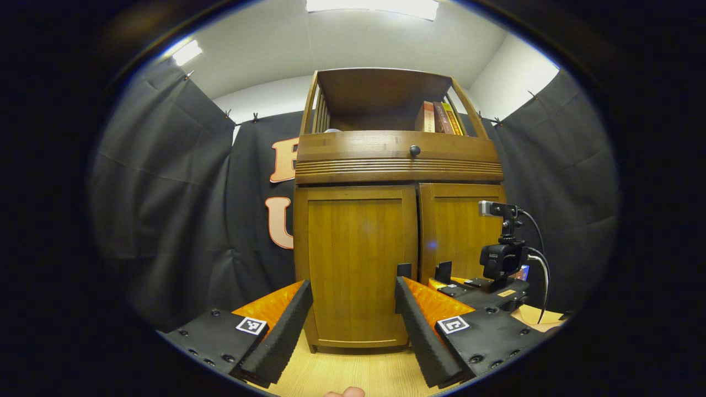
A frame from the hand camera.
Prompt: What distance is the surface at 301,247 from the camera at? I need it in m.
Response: 0.369 m

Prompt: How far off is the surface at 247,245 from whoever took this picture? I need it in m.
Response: 0.898 m

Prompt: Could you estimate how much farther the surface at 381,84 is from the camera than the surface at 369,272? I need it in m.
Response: 0.254 m

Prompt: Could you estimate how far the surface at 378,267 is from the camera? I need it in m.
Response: 0.361 m

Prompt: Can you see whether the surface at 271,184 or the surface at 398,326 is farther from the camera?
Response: the surface at 271,184

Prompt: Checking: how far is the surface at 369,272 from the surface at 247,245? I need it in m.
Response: 0.859 m

